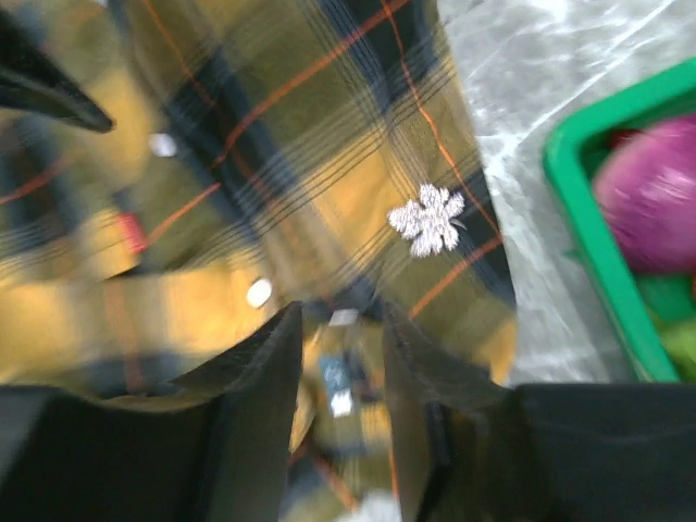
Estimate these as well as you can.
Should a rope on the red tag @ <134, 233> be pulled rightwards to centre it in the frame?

Yes.

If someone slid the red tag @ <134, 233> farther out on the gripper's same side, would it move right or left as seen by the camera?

Left.

